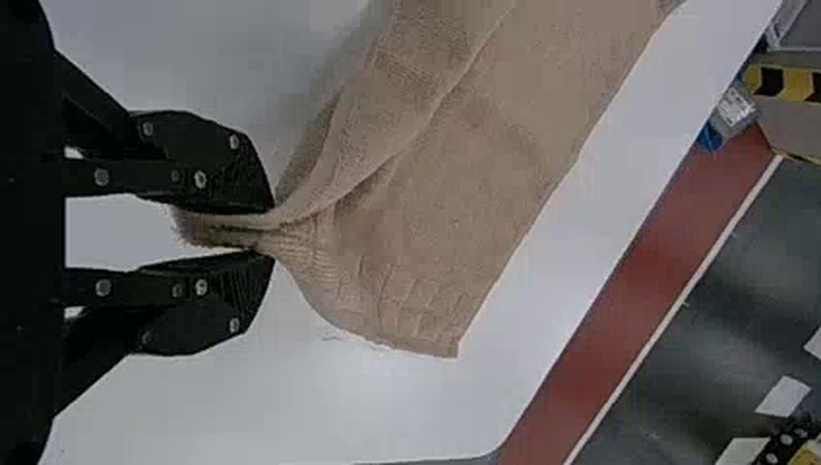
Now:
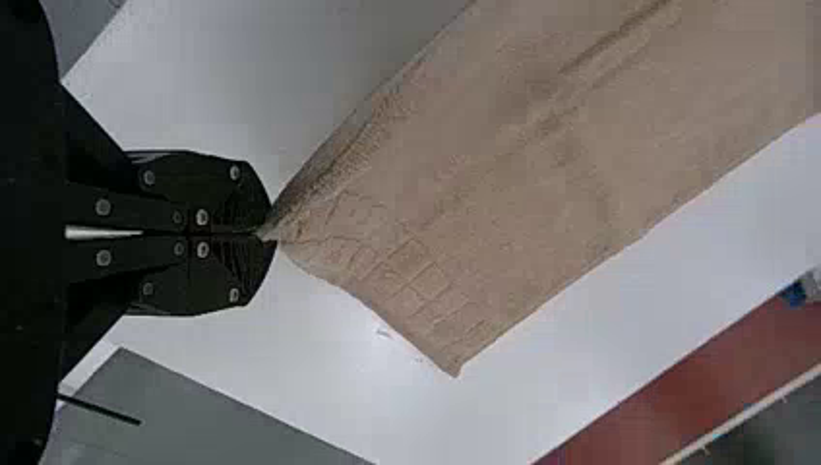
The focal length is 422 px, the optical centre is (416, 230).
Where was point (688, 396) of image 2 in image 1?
[656, 262]
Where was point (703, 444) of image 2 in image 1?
[684, 298]
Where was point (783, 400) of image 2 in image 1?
[732, 235]
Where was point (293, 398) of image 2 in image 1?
[270, 441]
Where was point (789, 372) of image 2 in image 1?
[728, 207]
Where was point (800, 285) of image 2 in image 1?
[712, 128]
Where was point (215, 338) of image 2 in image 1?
[150, 422]
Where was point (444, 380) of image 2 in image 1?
[418, 355]
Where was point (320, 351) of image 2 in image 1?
[275, 384]
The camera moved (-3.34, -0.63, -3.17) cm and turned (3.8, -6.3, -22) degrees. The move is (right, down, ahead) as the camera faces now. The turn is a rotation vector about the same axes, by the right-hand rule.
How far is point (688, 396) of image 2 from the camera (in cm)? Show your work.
Same point in image 1: (656, 262)
Lens distortion: small
Corrected for the turn = (656, 262) rotated by (-3.8, 6.3, 22) degrees = (686, 398)
Parallax in x = 686 − 688 = -2 px, too small to triangulate
Depth ≈ 212.4 cm
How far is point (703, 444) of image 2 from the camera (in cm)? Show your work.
Same point in image 1: (684, 298)
Lens distortion: small
Corrected for the turn = (684, 298) rotated by (-3.8, 6.3, 22) degrees = (703, 448)
Parallax in y = 448 − 444 = 4 px, too small to triangulate
Depth ≈ 242.5 cm
